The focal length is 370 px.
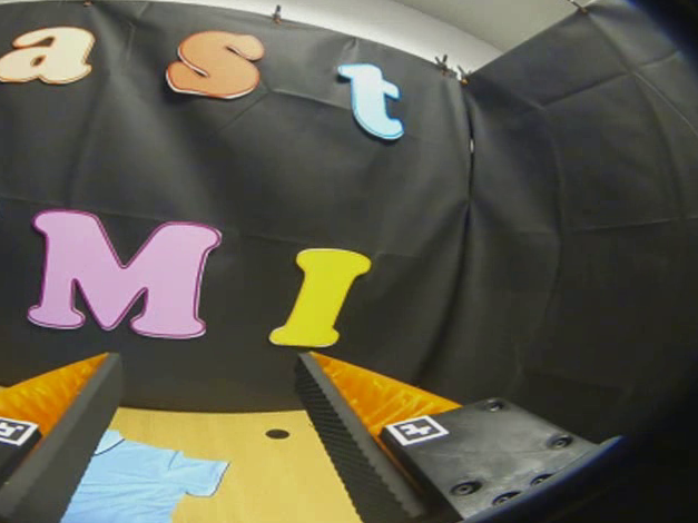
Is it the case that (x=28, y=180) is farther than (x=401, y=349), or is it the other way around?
(x=401, y=349)

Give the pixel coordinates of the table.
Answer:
(264, 476)

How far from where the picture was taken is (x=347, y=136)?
2.564 feet

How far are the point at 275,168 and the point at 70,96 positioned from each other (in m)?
0.473

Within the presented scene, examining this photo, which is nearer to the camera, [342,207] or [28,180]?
[28,180]

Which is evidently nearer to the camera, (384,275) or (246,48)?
(246,48)

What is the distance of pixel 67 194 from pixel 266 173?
41.0cm

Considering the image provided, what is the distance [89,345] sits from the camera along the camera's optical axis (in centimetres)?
57.4

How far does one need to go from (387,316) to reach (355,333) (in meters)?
0.098

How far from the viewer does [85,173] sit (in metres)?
0.514

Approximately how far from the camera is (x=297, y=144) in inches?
27.95

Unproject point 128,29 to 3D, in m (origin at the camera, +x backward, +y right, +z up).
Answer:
(-0.521, -0.443, 0.601)

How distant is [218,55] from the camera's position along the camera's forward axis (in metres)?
0.615

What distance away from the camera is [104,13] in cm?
48.9

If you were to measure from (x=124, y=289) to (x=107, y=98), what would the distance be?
17.62 inches

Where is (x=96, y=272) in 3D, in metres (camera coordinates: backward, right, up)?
(-0.542, -0.465, -0.036)

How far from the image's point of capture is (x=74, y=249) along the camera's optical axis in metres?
0.513

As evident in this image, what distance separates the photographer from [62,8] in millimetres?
439
